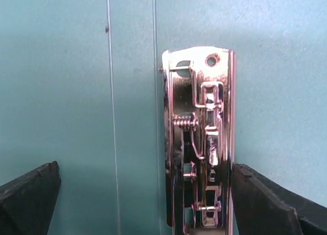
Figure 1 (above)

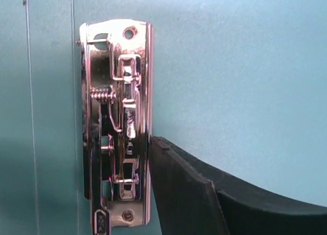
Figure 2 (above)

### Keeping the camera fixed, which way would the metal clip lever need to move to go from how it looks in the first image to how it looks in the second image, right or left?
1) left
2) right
1)

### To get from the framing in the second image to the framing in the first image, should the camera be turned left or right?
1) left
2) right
1)

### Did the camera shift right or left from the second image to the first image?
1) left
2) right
1)

